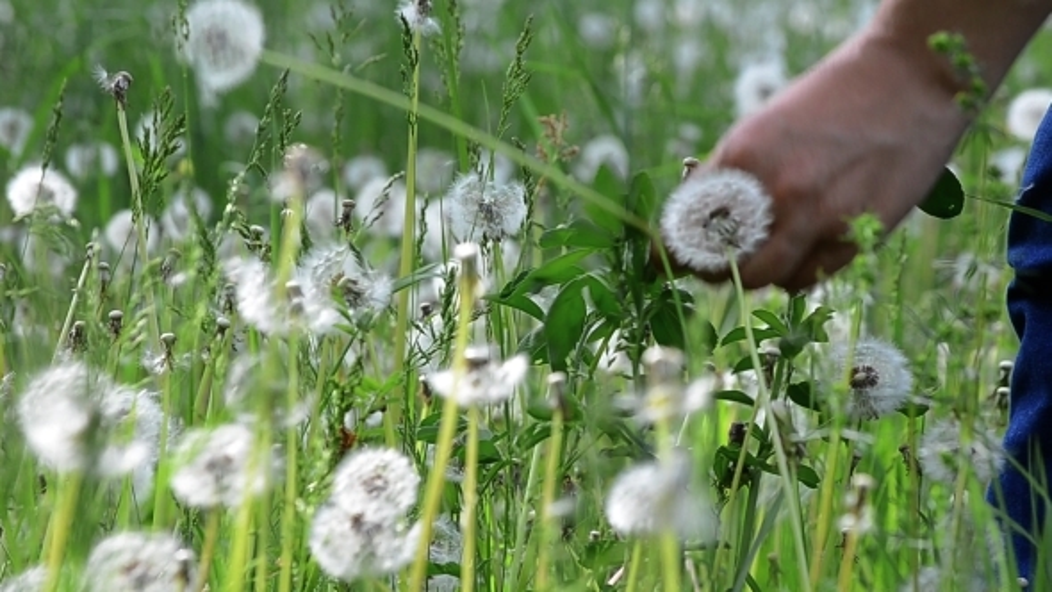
1. which is nearer, the broad green leaf at pixel (566, 325) or the dandelion stem at pixel (405, 245)
the broad green leaf
2. Which is nearer to us in this shot, the white fluffy seed head at pixel (715, 220) or the point at (1045, 197)?
the white fluffy seed head at pixel (715, 220)
3. Distance, the white fluffy seed head at pixel (715, 220) to the dandelion stem at pixel (405, 245)?
0.319 m
